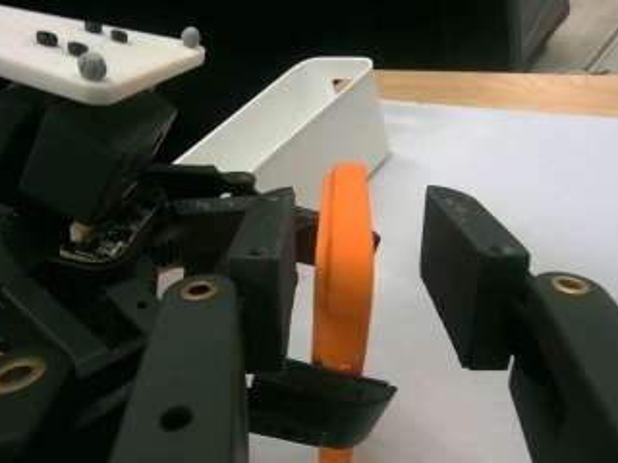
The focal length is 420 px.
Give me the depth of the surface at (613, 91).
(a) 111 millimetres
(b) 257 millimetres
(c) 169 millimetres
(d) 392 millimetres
(d)
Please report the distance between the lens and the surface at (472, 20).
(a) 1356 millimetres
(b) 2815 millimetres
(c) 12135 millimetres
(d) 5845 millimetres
(a)
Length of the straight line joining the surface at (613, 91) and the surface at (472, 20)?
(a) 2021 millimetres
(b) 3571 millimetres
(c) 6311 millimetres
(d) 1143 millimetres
(d)
